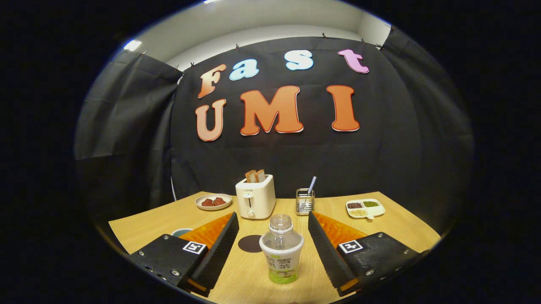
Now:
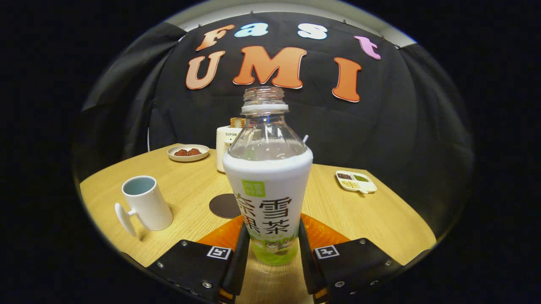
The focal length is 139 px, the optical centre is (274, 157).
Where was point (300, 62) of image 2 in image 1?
[296, 102]
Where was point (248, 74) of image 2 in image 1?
[252, 124]
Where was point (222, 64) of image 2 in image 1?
[226, 113]
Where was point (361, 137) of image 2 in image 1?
[367, 162]
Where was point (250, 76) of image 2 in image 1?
[254, 125]
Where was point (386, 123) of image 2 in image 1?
[388, 141]
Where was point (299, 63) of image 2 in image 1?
[295, 103]
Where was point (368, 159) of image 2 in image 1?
[378, 178]
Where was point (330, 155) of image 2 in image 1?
[339, 187]
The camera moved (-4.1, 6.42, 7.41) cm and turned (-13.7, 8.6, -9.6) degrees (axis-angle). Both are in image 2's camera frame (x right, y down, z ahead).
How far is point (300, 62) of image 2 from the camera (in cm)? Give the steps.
Match in image 1: (296, 102)
Lens distortion: too large to triangulate
Depth ≈ 47.8 cm
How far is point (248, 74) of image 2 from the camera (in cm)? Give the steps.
Match in image 1: (252, 124)
Lens distortion: too large to triangulate
Depth ≈ 52.9 cm
